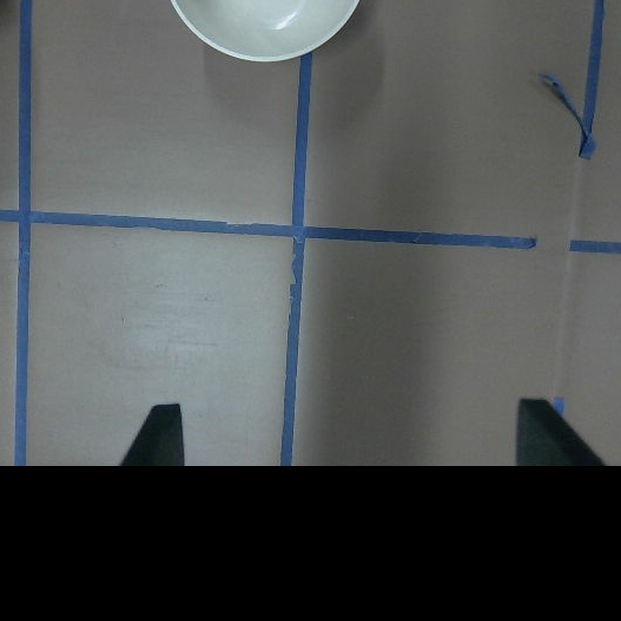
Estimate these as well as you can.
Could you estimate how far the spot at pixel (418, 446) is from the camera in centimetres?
50.3 cm.

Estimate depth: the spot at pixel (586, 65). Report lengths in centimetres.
About 46.6 cm from the camera.

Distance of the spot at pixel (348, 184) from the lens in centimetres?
Somewhere near 47.6 cm.

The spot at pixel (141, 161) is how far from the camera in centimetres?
Depth: 47.3 cm.

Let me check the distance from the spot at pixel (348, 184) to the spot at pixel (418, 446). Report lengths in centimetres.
Best guess: 24.6 cm.

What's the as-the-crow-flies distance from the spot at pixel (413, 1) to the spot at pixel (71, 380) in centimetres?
About 44.9 cm apart.

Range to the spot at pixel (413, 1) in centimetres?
I'd estimate 46.0 cm.

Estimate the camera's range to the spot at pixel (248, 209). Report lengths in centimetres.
Its depth is about 47.9 cm.

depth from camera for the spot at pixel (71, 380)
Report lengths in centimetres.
Depth: 49.5 cm.

